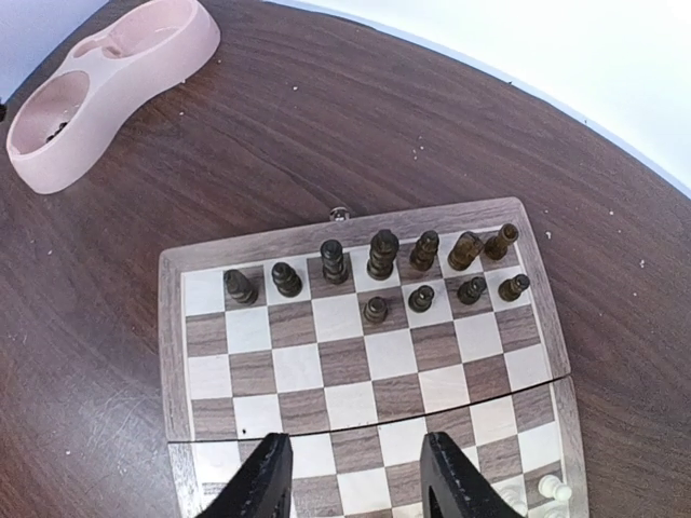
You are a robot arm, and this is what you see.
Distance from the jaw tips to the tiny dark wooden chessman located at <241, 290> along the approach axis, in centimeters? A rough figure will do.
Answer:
13 centimeters
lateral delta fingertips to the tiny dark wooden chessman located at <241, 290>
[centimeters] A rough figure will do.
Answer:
Left by 7 centimeters
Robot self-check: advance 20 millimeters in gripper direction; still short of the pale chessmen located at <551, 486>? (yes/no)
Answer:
Yes
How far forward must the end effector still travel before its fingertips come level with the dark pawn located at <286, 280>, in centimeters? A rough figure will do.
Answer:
13 centimeters
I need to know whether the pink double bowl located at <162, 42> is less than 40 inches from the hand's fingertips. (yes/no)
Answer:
Yes
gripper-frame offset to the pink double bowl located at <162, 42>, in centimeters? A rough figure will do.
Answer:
Left by 21 centimeters / up by 17 centimeters / forward by 32 centimeters
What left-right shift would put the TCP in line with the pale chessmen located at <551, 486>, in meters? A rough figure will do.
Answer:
Right by 0.13 meters
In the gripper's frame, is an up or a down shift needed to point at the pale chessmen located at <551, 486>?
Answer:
Down
